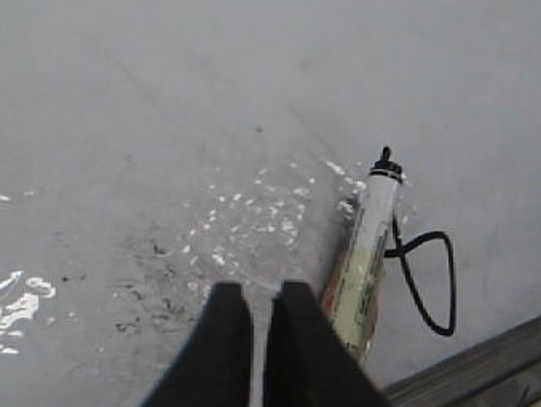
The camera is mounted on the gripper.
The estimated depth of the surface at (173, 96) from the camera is 322 millimetres.
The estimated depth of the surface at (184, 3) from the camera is 329 millimetres.
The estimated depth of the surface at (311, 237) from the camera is 356 millimetres.
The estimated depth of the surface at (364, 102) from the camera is 385 millimetres.
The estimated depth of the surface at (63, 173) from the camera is 291 millimetres.
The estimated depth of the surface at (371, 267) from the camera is 367 millimetres.
